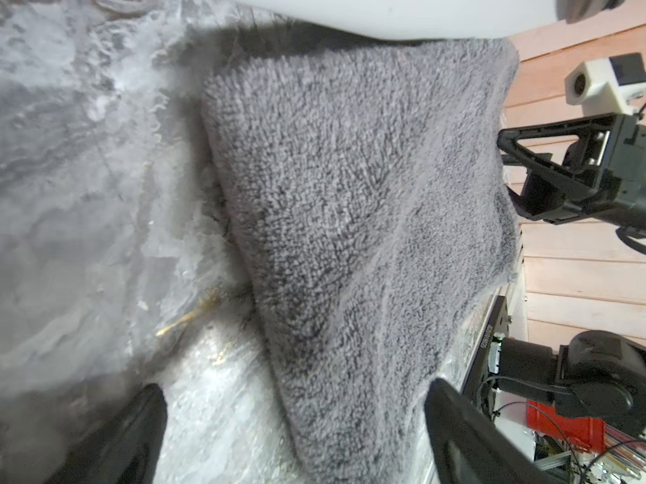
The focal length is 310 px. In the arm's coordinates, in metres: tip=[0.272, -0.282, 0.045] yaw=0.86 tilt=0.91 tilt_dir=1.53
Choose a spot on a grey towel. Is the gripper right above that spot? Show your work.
Grey towel: at (353, 137)
Where the gripper would land: (228, 368)
Error right in the picture ≈ 0.027 m
Error up in the picture ≈ 0.081 m
Picture right, in the arm's axes = (cos(yaw), sin(yaw)) = (cos(0.86), sin(0.86)) = (0.652, 0.758)
Picture up, in the arm's axes = (-sin(yaw), cos(yaw)) = (-0.758, 0.652)
Move = error right × picture right + error up × picture up = 0.027 × (0.652, 0.758) + 0.081 × (-0.758, 0.652) = (-0.044, 0.073) m
New position = tip + move = (0.272, -0.282) + (-0.044, 0.073) = (0.228, -0.209) m
Distance to move = √((-0.044)² + 0.073²) = 0.085 m
Lined up (within 0.02 m)? 0.085 ≥ 0.02, so no
